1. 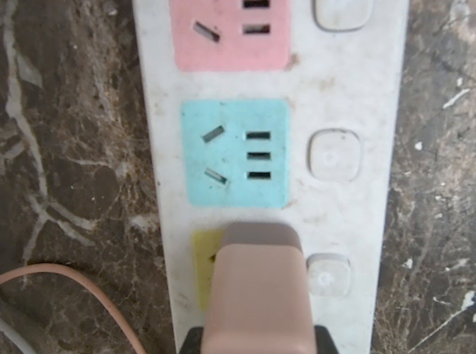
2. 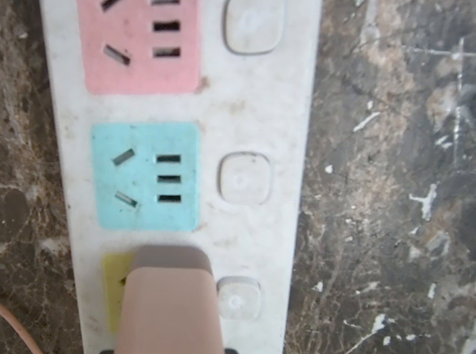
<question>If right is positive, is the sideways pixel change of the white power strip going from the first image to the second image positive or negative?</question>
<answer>Negative</answer>
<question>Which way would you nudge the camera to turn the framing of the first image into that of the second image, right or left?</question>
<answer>Right</answer>
